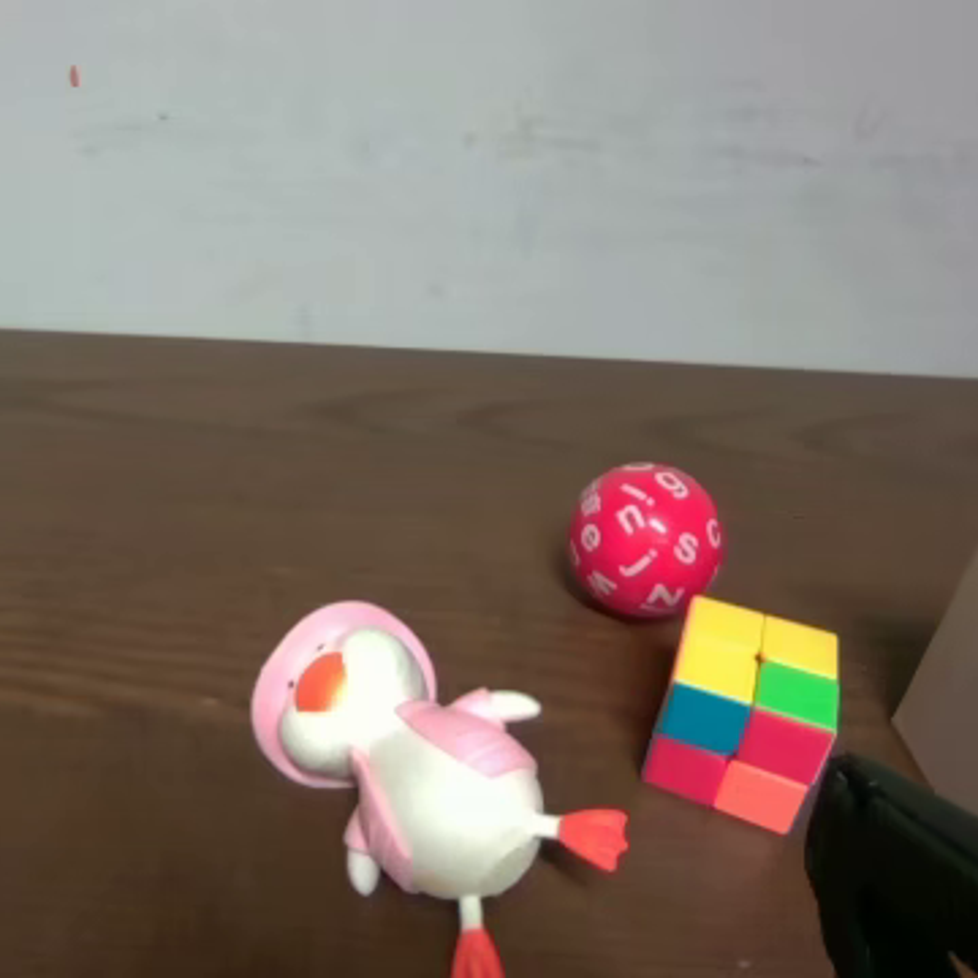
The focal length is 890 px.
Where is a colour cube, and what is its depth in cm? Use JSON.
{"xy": [745, 723], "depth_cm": 27.3}
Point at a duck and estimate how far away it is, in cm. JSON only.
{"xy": [452, 824], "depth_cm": 24.1}
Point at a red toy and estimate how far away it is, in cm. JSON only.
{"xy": [645, 533], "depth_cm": 34.5}
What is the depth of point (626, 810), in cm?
29.5
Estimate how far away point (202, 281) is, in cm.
58.5
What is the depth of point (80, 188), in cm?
55.2
